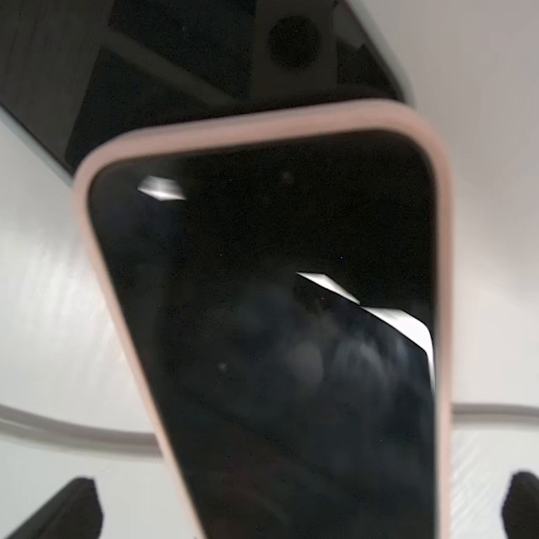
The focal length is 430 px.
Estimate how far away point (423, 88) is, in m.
0.11
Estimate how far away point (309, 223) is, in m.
0.09
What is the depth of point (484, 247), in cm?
12.3
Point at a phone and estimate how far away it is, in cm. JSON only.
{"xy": [266, 228], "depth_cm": 9.3}
